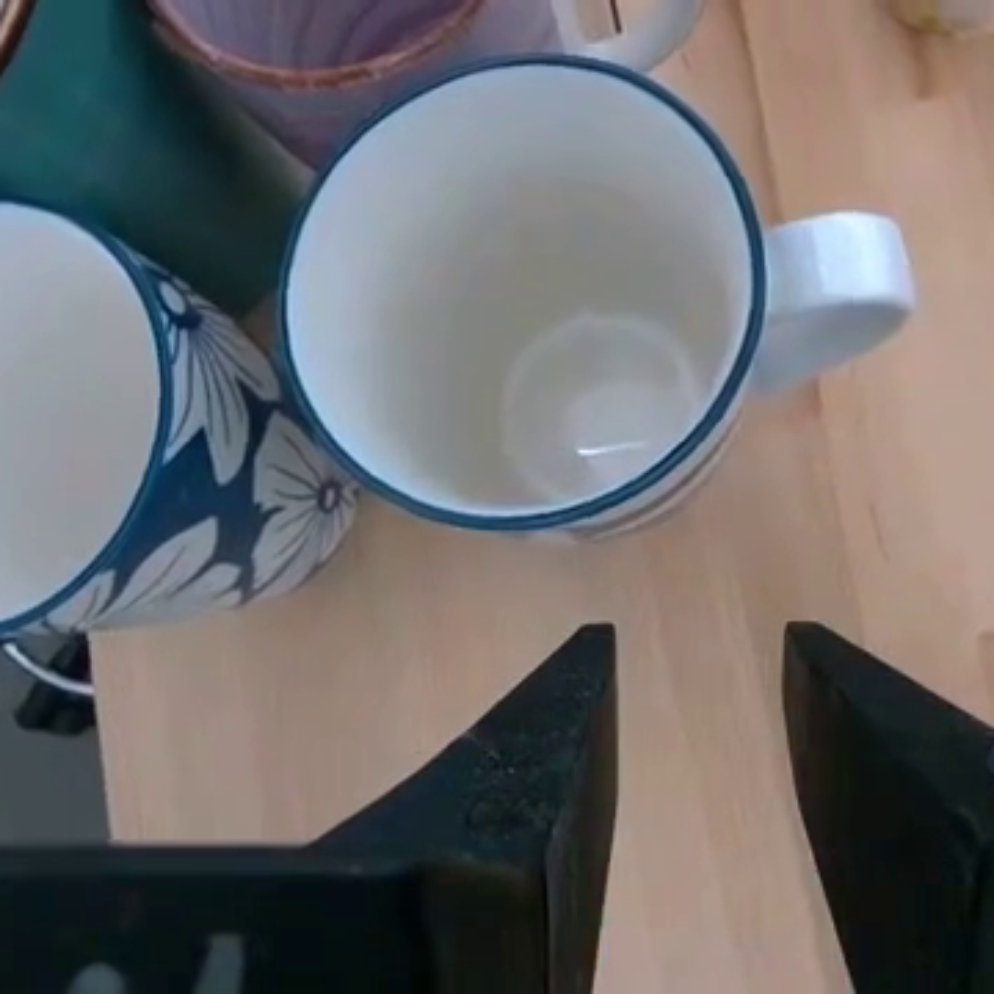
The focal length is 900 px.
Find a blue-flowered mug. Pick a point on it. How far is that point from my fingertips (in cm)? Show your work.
Where the fingertips would meet: at (713, 656), depth ≈ 10.9 cm
Blue-flowered mug: at (53, 470), depth ≈ 16.1 cm
Ahead = object depth − fingertip depth = 16.1 − 10.9 = 5.2 cm
Right of the fingertips ≈ -11.4 cm
Down from the fingertips ≈ -2.4 cm
Straight-line distance = √(ahead² + right² + down²) = √(5.2² + (-11.4)² + (-2.4)²) = 12.8 cm
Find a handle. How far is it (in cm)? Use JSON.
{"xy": [837, 252], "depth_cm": 15.7}
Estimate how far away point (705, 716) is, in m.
0.247
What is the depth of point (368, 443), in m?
0.159
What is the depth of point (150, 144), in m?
0.201
